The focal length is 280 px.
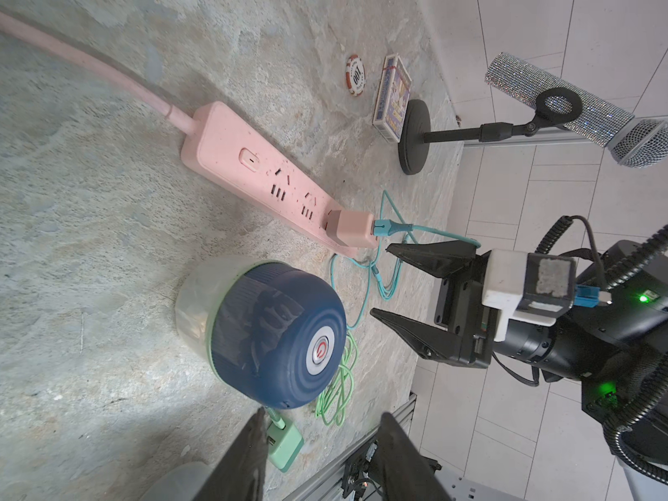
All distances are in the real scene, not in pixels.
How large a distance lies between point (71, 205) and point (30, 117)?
1.64 inches

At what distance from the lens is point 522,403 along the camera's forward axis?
0.70 meters

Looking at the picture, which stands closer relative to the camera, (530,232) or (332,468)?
(332,468)

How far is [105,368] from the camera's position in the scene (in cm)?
17.3

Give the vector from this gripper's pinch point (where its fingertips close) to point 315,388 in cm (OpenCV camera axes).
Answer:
(-0.8, 2.7, 8.0)

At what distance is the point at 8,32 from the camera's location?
0.13 m

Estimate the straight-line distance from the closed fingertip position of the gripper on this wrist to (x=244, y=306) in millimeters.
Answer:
85

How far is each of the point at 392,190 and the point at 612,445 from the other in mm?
377

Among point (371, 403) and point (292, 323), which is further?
point (371, 403)

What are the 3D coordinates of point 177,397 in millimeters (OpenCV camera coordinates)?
(-126, 111, 216)

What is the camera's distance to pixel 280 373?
14.7cm

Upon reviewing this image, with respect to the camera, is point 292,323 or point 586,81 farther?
point 586,81

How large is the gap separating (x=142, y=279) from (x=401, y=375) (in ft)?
2.11

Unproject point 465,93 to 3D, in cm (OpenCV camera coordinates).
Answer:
(29.0, -32.4, 64.7)

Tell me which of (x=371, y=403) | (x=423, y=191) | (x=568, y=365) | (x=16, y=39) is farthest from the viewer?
(x=423, y=191)

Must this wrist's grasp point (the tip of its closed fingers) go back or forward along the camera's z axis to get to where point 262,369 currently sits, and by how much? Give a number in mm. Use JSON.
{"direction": "forward", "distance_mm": 53}

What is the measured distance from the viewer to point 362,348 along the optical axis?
1.582ft

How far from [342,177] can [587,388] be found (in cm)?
32.2

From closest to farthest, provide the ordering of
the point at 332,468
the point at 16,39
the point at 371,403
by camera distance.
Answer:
the point at 16,39, the point at 332,468, the point at 371,403

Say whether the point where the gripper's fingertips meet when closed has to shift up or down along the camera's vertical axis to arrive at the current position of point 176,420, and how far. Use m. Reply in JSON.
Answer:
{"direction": "down", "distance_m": 0.075}

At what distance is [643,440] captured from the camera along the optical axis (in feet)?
0.80

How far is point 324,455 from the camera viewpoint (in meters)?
0.43

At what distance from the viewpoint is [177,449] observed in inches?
8.74

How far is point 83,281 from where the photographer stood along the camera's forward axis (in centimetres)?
15.9

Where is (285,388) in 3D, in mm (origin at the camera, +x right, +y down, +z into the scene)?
(-27, 71, 150)

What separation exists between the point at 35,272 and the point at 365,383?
19.22 inches

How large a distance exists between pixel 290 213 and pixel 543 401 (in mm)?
793
